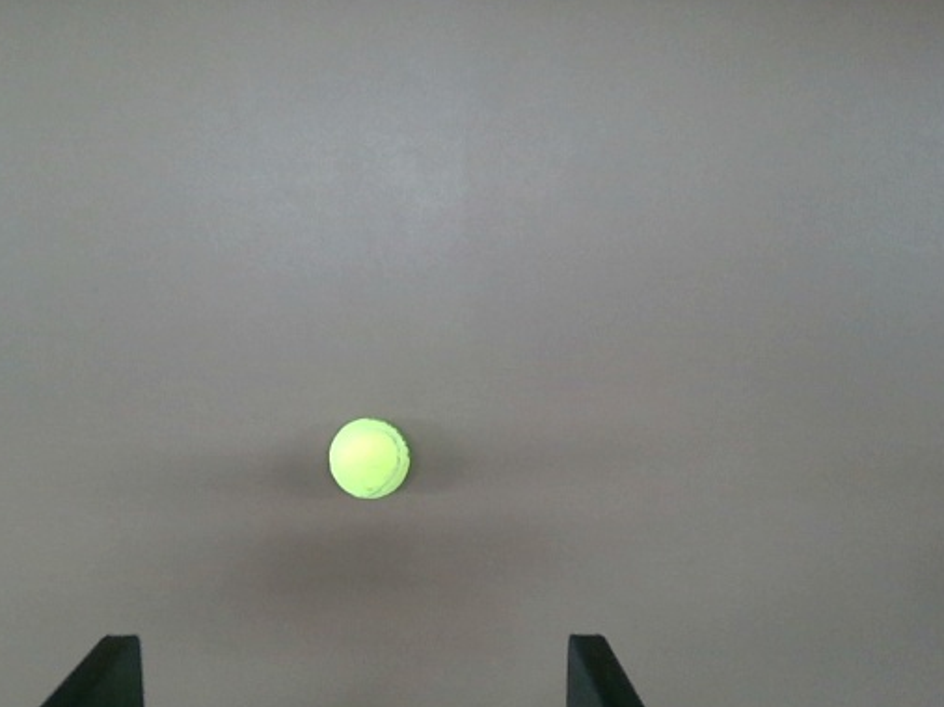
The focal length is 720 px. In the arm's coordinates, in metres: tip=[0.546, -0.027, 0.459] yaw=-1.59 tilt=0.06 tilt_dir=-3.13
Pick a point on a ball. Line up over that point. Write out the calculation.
Ball: at (369, 460)
Going straight down, the gripper lands at: (389, 367)
Gap right in the image ≈ -0.017 m
Gap up in the image ≈ -0.067 m
Image right, in the arm's axes = (cos(yaw), sin(yaw)) = (cos(-1.59), sin(-1.59)) = (-0.019, -1.000)
Image up, in the arm's axes = (-sin(yaw), cos(yaw)) = (1.000, -0.019)
Move = gap right * image right + gap up * image up = -0.017 * (-0.019, -1.000) + (-0.067) * (1.000, -0.019) = (-0.067, 0.018) m
New position = tip + move = (0.546, -0.027) + (-0.067, 0.018) = (0.479, -0.009) m
Distance to move = sqrt((-0.067)^2 + 0.018^2) = 0.069 m
Lined up before moving (within 0.02 m)? 0.069 >= 0.02, so no
